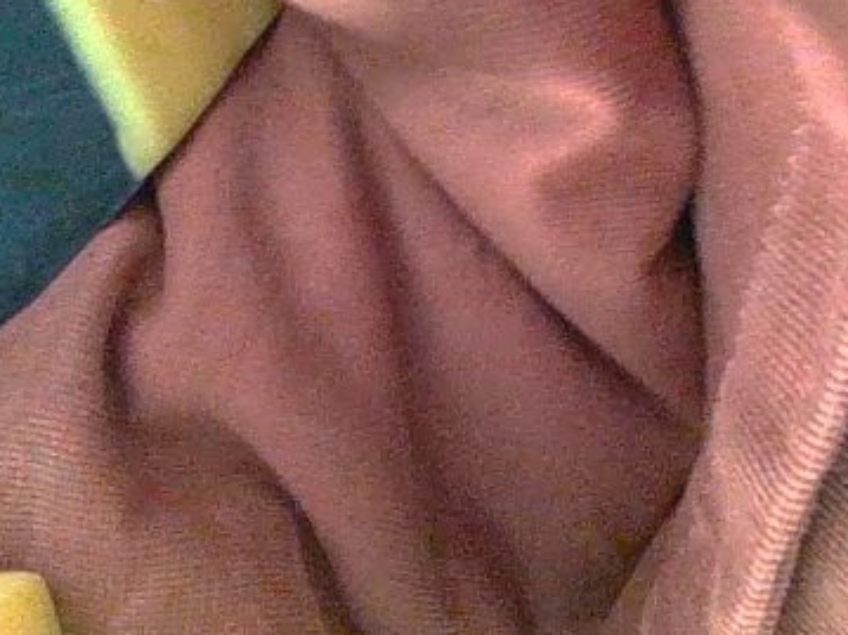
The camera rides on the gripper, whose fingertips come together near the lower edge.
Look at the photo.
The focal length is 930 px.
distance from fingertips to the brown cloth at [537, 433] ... 2.1cm
